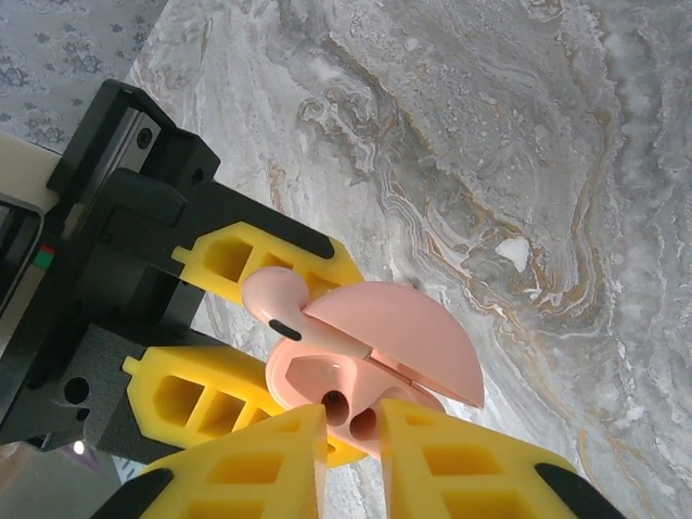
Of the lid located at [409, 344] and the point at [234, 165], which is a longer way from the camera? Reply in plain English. the point at [234, 165]
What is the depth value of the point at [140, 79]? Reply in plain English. It's 20.9 inches away.
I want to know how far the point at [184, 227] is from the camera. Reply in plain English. 4.1 inches from the camera.
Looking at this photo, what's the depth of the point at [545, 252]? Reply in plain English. 9.9 inches.
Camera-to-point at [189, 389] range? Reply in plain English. It's 4.2 inches away.
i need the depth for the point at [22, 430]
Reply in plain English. Looks like 4.0 inches.
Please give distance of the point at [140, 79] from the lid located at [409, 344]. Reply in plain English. Roughly 22.5 inches in a straight line.
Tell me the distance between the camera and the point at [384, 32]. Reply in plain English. The point at [384, 32] sits about 13.3 inches away.
